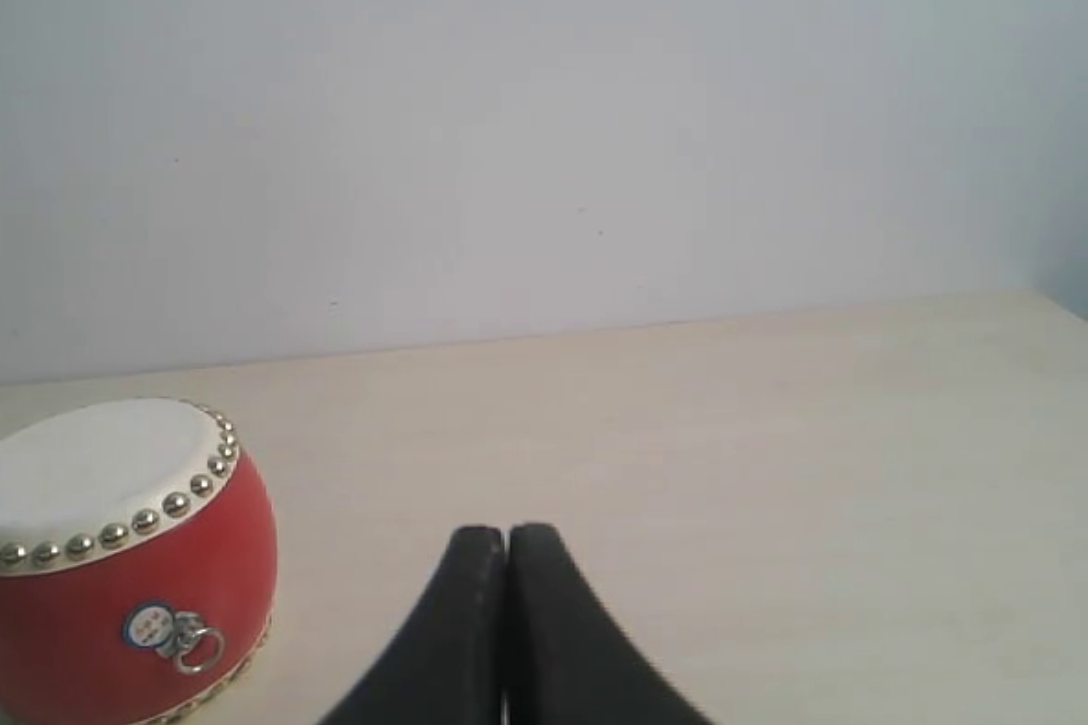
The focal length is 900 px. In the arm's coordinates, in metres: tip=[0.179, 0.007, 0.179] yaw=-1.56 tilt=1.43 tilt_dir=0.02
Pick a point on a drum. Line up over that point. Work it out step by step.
Drum: pixel (103, 560)
Where the gripper would land: below the picture
Gap right in the picture ≈ -0.158 m
Gap up in the picture ≈ 0.170 m
Picture right, in the arm's axes = (cos(yaw), sin(yaw)) = (cos(-1.56), sin(-1.56)) = (0.011, -1.000)
Picture up, in the arm's axes = (-sin(yaw), cos(yaw)) = (1.000, 0.011)
Move = gap right * picture right + gap up * picture up = -0.158 * (0.011, -1.000) + 0.170 * (1.000, 0.011) = (0.168, 0.160) m
Target = tip + move = (0.179, 0.007) + (0.168, 0.160) = (0.347, 0.167) m
Length of the move = sqrt(0.168^2 + 0.160^2) = 0.232 m
Lined up to begin with (within 0.02 m)? 0.232 >= 0.02, so no
